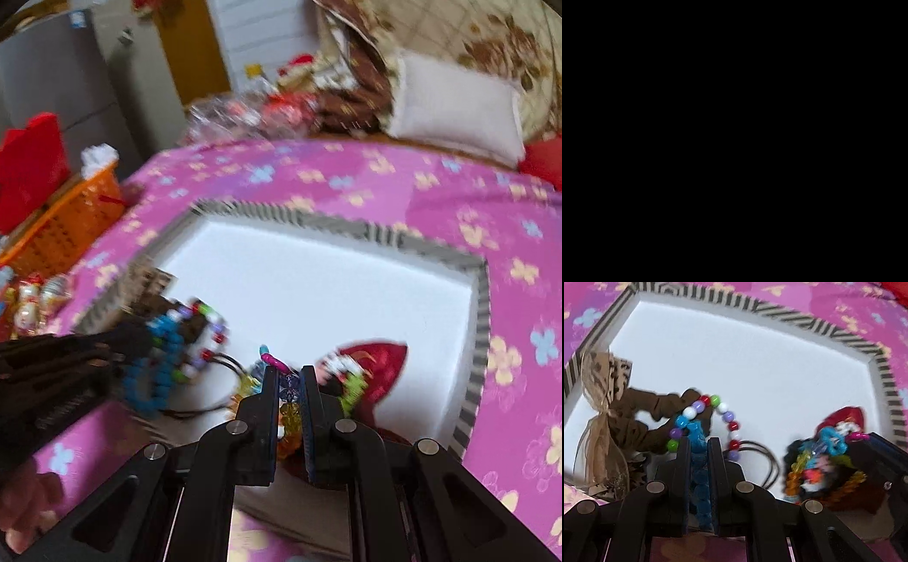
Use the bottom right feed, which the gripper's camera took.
- Less than 500 millimeters between the lens and the striped box at [772, 306]? Reply YES or NO.
= YES
- what depth is pixel [656, 543] at
(Unit: mm)
= 140
- Next: the beige ribbon bow at [601, 444] or the brown scrunchie at [648, 416], which is closer to the camera?
= beige ribbon bow
- camera-to-pixel [833, 292] minus camera-to-pixel [623, 533]? (Unit: mm)
= 274
- distance the brown scrunchie at [648, 416] and the beige ribbon bow at [601, 444]
(Unit: mm)
= 57
- Work out whether pixel [633, 478] or pixel [775, 486] is the more distant one.
= pixel [775, 486]
- is pixel [637, 468] nearer to camera compared to pixel [716, 366]
Reply YES or NO.
= YES
